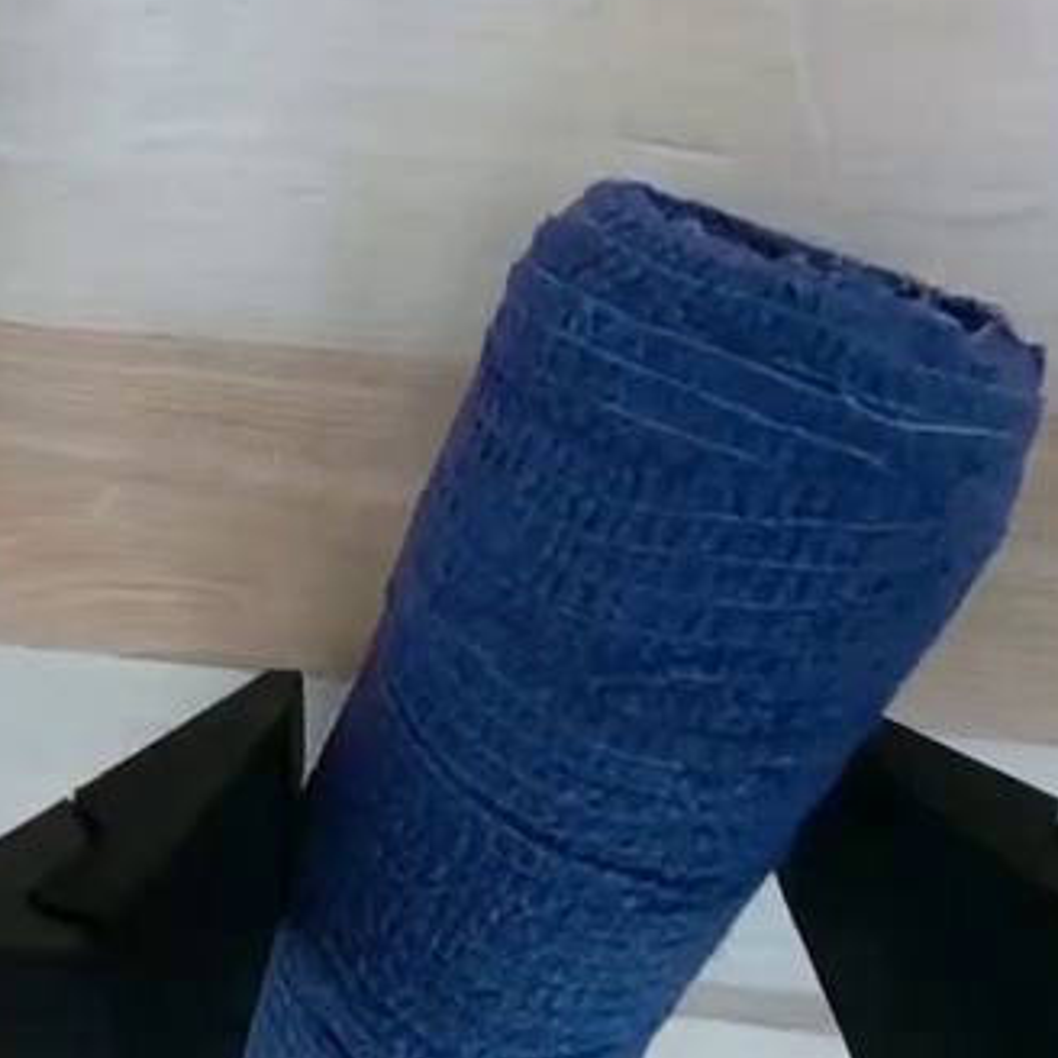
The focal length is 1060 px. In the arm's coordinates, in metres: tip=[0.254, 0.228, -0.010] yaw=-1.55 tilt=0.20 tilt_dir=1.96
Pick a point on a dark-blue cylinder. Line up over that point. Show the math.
Dark-blue cylinder: pixel (653, 624)
Spot straight below the gripper: (530, 713)
Error right in the picture ≈ 0.010 m
Error up in the picture ≈ 0.026 m
Picture right, in the arm's axes = (cos(yaw), sin(yaw)) = (cos(-1.55), sin(-1.55)) = (0.021, -1.000)
Picture up, in the arm's axes = (-sin(yaw), cos(yaw)) = (1.000, 0.021)
Move = error right · picture right + error up · picture up = 0.010 · (0.021, -1.000) + 0.026 · (1.000, 0.021) = (0.026, -0.009) m
New position = tip + move = (0.254, 0.228) + (0.026, -0.009) = (0.280, 0.219) m
Length of the move = √(0.026² + (-0.009)²) = 0.028 m
Lined up before the move (within 0.02 m)? 0.028 ≥ 0.02, so no
